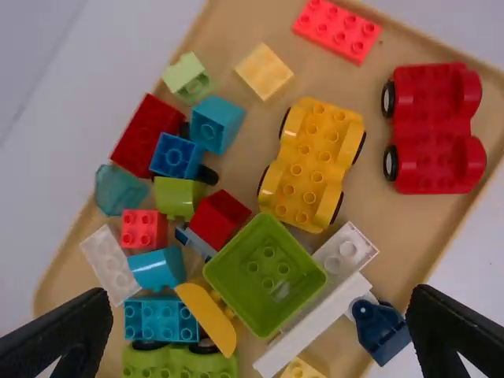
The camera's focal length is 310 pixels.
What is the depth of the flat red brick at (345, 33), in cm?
25.0
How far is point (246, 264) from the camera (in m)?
0.232
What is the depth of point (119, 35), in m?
0.290
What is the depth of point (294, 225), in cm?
22.9
